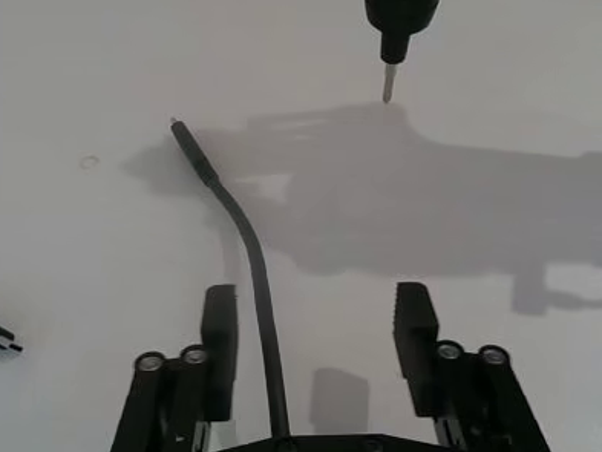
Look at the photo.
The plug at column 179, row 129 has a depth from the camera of 280 mm.
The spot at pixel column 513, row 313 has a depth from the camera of 206 mm.
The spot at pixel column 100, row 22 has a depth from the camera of 359 mm.
